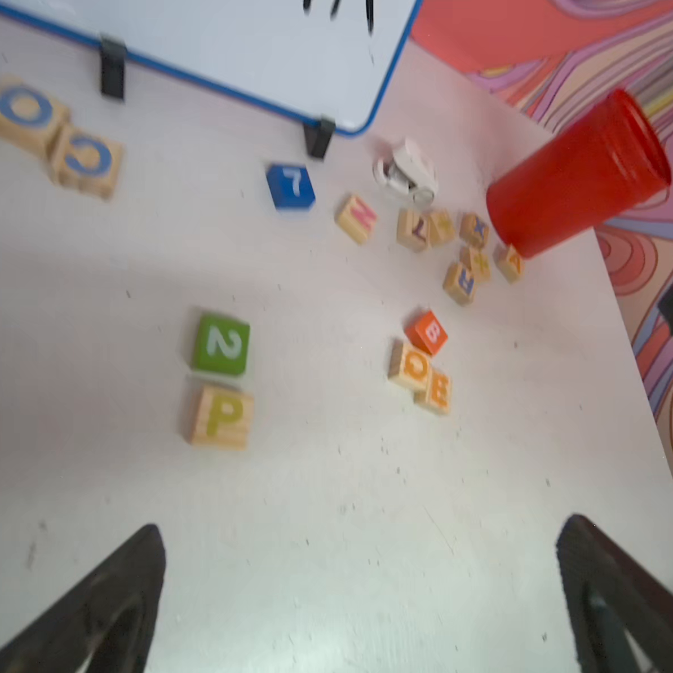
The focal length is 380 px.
Operator: Cutting a strip off one side of this photo to lose the red cup near (601, 167) but keep the green painted cube near (222, 332), which side should I cut, left or right?
Robot: right
Operator: After trading the spots of the red cup near (601, 167) and the green painted cube near (222, 332), which way would the red cup near (601, 167) have moved in the picture, left or right?
Robot: left
